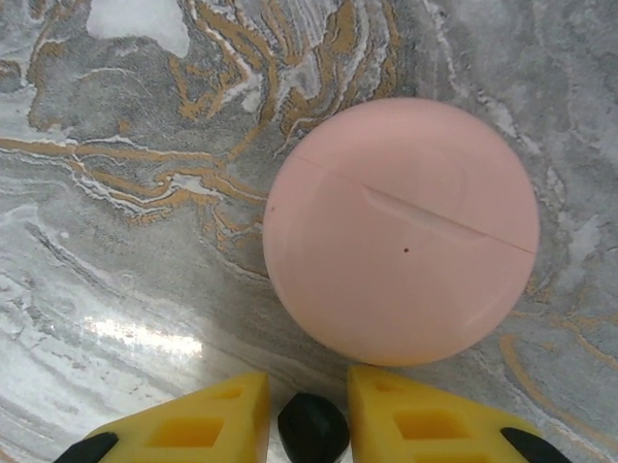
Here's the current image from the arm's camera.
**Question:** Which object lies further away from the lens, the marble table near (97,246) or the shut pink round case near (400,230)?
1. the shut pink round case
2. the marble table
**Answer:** 2

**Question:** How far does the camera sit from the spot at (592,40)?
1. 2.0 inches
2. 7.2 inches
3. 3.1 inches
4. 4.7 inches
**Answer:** 3

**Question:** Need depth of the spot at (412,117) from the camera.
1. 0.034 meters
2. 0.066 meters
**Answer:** 2

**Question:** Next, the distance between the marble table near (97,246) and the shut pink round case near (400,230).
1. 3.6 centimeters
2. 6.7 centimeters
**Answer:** 2

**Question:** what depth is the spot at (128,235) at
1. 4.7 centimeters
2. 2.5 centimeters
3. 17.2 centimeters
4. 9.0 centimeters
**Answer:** 4

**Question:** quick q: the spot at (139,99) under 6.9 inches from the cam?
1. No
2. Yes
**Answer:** 2

